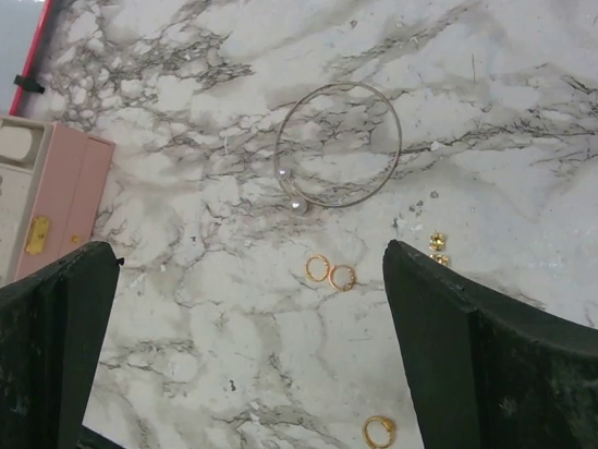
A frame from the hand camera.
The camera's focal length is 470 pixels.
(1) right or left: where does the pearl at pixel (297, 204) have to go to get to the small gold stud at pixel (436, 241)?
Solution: right
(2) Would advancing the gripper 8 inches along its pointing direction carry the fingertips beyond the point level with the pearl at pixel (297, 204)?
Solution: Yes
